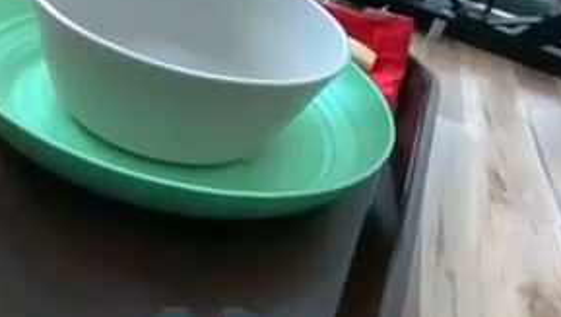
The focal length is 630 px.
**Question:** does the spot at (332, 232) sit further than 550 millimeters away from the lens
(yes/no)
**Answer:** No.

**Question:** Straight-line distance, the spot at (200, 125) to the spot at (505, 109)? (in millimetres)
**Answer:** ~367 millimeters.

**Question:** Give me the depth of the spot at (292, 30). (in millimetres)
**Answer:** ~388 millimeters.

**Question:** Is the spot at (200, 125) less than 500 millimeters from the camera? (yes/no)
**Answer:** Yes.

